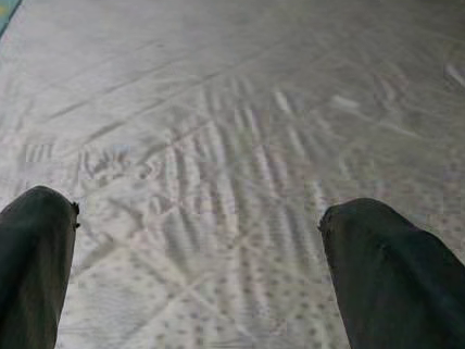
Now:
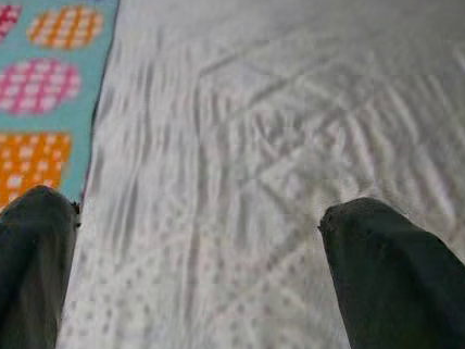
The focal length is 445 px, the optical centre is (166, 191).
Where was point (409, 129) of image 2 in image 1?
[218, 157]
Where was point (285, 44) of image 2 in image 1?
[128, 89]
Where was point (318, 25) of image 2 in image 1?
[162, 72]
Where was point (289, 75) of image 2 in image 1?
[125, 116]
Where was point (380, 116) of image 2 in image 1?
[196, 147]
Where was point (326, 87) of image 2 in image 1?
[155, 125]
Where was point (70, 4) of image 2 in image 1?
out of view
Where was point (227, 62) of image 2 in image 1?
[72, 108]
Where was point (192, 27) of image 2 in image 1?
[48, 79]
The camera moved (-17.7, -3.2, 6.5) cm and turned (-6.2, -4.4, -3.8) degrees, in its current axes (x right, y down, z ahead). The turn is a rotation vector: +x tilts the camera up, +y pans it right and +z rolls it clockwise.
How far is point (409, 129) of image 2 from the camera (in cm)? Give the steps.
Match in image 1: (218, 157)
Lens distortion: small
Corrected for the turn = (218, 157) rotated by (6.2, 4.4, 3.8) degrees = (258, 112)
Parallax in x = 258 − 409 = -151 px
Pixels from centre = 258 − 166 = 92 px
Depth = (focal length × move right − pixels from centre × move ahead) / parallax = (445 × (-17.7) − 92 × 6.5) / (-151) = (-7876.5 − 598) / (-151) = -8474.5 / (-151) = 56.1 cm
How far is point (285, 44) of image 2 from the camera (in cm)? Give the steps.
Match in image 1: (128, 89)
Lens distortion: small
Corrected for the turn = (128, 89) rotated by (6.2, 4.4, 3.8) degrees = (170, 36)
Parallax in x = 170 − 285 = -115 px
Pixels from centre = 170 − 166 = 4 px
Depth = (focal length × move right − pixels from centre × move ahead) / parallax = (445 × (-17.7) − 4 × 6.5) / (-115) = (-7876.5 − 26) / (-115) = -7902.5 / (-115) = 68.7 cm
